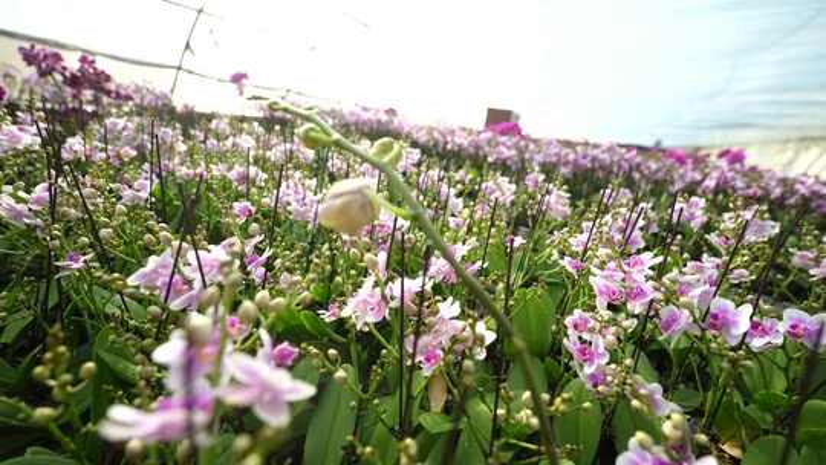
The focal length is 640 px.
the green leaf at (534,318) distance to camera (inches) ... 34.3
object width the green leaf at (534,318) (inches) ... 2.2
